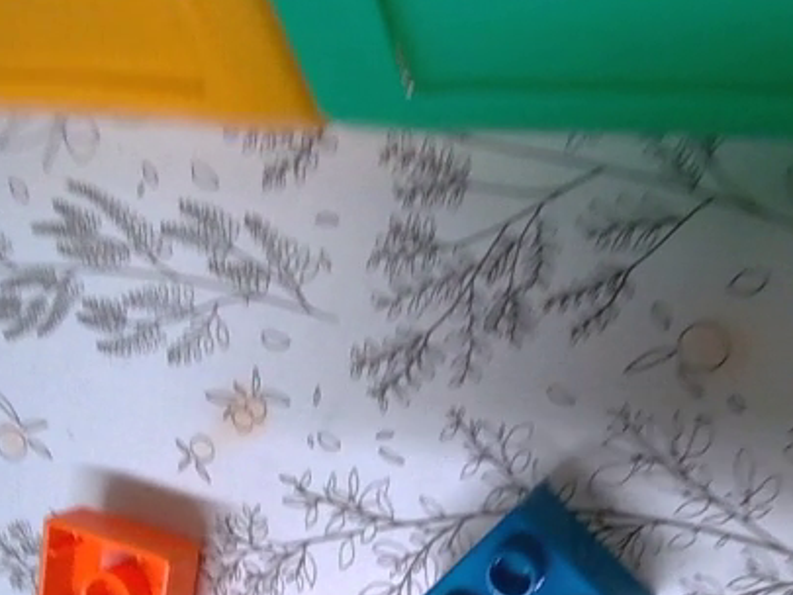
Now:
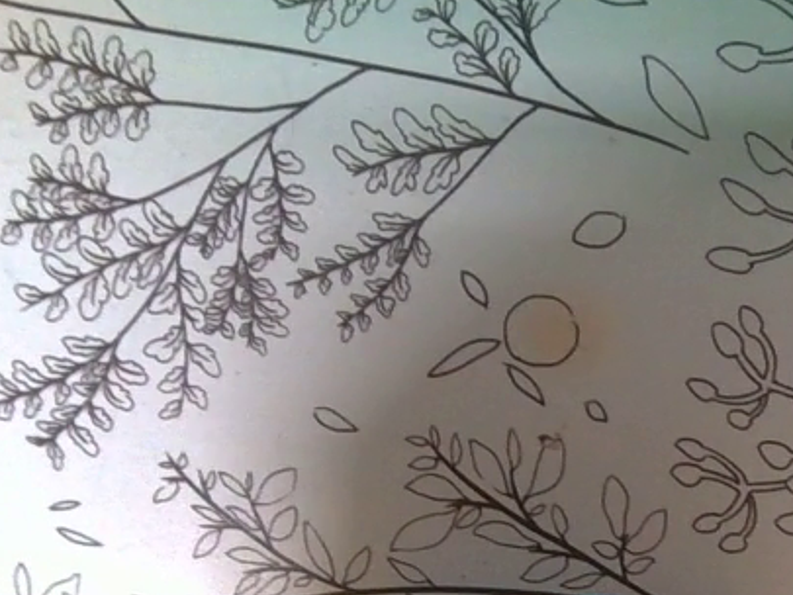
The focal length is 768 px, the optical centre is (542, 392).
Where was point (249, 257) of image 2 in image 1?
[516, 286]
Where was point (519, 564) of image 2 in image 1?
[675, 503]
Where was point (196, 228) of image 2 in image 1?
[485, 266]
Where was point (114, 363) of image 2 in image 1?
[425, 347]
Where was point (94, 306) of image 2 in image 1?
[417, 311]
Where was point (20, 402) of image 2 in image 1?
[366, 367]
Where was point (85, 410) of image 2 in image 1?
[404, 375]
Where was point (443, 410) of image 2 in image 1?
[633, 394]
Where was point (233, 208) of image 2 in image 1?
[509, 255]
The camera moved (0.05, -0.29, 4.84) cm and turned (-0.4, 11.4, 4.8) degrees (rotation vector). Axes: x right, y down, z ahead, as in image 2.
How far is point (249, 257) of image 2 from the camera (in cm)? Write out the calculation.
Same point in image 1: (516, 286)
Lens distortion: small
With the camera's turn undone = (516, 286) rotated by (0.4, -11.4, -4.8) degrees = (351, 287)
Disparity in x = 351 - 249 = 102 px
Pixels from centre = 351 - 542 = -191 px
Depth = (focal length * move right - pixels from centre * move ahead) / disparity = (768 * 0.05 - (-191) * 4.84) / 102 = (38.4 - (-924.44)) / 102 = 962.84 / 102 = 9.4 cm
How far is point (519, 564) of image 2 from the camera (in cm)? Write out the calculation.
Same point in image 1: (675, 503)
Lens distortion: small
With the camera's turn undone = (675, 503) rotated by (0.4, -11.4, -4.8) degrees = (529, 491)
Disparity in y = 491 - 564 = -73 px
Pixels from centre = 491 - 392 = 99 px
Depth = (focal length * move down - pixels from centre * move ahead) / disparity = (768 * (-0.29) - 99 * 4.84) / (-73) = (-222.72 - 479.16) / (-73) = -701.88 / (-73) = 9.6 cm
